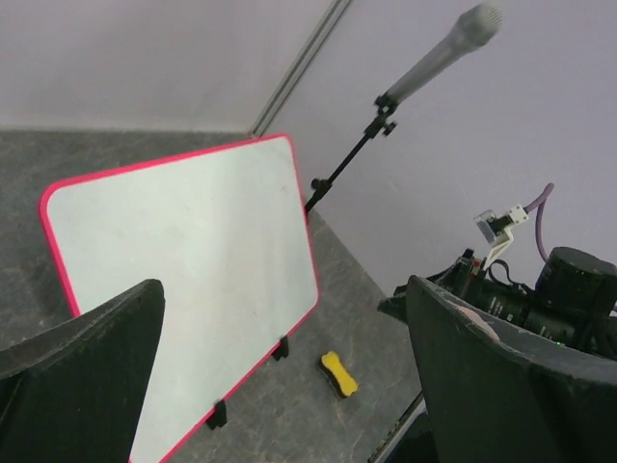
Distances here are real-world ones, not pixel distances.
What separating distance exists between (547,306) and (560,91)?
44.3 centimetres

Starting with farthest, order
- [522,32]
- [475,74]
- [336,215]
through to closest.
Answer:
1. [336,215]
2. [475,74]
3. [522,32]

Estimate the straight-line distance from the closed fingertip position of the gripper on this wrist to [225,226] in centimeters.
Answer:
37.0

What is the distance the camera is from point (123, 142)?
749mm

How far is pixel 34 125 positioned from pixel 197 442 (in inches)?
21.60

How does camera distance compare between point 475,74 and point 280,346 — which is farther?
point 475,74

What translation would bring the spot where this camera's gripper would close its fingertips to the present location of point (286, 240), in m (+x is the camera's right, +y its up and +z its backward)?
(-0.025, 0.005, -0.496)

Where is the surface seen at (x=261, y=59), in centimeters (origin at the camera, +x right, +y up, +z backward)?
(-10.3, 37.6, -90.4)

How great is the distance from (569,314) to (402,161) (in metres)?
0.512

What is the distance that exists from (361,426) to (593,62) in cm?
68.8

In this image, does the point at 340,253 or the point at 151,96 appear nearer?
the point at 151,96

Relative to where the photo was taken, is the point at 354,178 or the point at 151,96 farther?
the point at 354,178

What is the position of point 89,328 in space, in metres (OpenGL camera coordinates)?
(-0.051, -0.022, -0.094)

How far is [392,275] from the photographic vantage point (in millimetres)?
946

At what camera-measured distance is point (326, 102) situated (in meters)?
0.981

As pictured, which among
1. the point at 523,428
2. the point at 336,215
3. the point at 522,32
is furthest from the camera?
the point at 336,215

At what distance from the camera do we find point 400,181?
906mm

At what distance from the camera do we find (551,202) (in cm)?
75.6

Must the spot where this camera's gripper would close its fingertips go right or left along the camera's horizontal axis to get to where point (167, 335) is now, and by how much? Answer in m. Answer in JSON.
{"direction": "left", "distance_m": 0.138}

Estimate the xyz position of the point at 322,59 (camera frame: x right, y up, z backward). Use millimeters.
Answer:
(31, 400, -970)

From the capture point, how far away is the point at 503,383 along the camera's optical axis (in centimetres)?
8.1

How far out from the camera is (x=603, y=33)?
0.678 metres

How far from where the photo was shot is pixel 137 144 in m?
0.769

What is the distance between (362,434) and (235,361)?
9.88 inches

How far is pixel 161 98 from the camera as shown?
2.620ft

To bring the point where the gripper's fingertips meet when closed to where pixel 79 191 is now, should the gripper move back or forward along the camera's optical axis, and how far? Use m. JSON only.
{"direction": "forward", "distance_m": 0.204}

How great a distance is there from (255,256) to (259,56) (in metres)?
0.527
